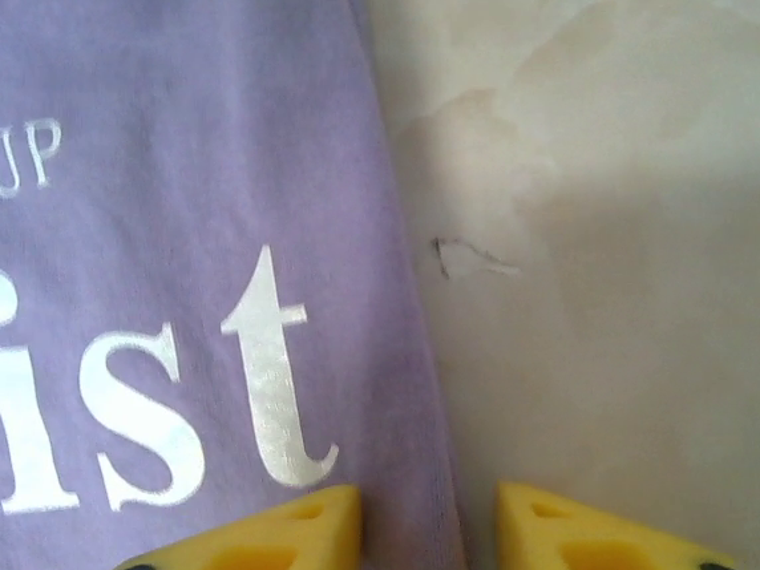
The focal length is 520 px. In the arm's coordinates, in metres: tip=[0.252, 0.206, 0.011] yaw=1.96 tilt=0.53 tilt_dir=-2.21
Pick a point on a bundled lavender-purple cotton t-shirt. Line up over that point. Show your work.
Bundled lavender-purple cotton t-shirt: pixel (214, 348)
Going straight down, the gripper lands at: (428, 511)
Offset right in the picture ≈ -0.040 m
Offset up in the picture ≈ 0.028 m
Picture right, in the arm's axes = (cos(yaw), sin(yaw)) = (cos(1.96), sin(1.96)) = (-0.379, 0.925)
Picture up, in the arm's axes = (-sin(yaw), cos(yaw)) = (-0.925, -0.379)
Move = offset right × picture right + offset up × picture up = -0.040 × (-0.379, 0.925) + 0.028 × (-0.925, -0.379) = (-0.011, -0.048) m
New position = tip + move = (0.252, 0.206) + (-0.011, -0.048) = (0.241, 0.158) m
Distance to move = √((-0.011)² + (-0.048)²) = 0.049 m
Lined up already (within 0.02 m)? 0.049 ≥ 0.02, so no
